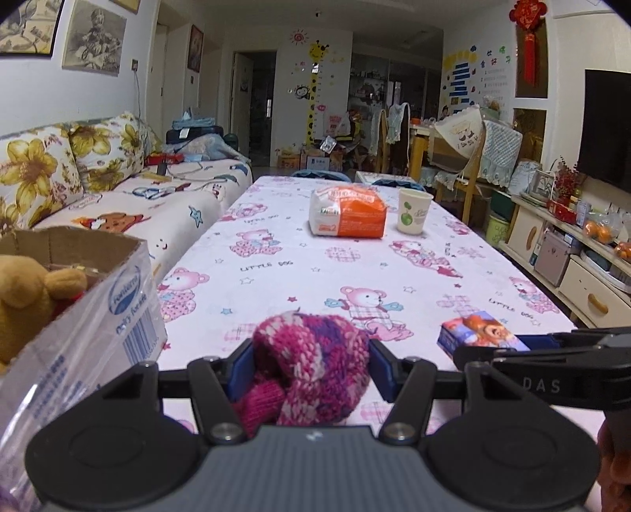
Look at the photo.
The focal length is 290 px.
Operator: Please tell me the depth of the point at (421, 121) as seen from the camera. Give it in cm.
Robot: 182.9 centimetres
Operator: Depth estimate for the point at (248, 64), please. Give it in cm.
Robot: 328.0 centimetres
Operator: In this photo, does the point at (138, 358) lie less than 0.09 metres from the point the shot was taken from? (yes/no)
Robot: no
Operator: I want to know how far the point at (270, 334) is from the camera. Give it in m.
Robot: 0.119 metres
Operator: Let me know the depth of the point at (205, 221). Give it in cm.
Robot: 87.4 centimetres
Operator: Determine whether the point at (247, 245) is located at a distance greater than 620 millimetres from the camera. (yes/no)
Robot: no
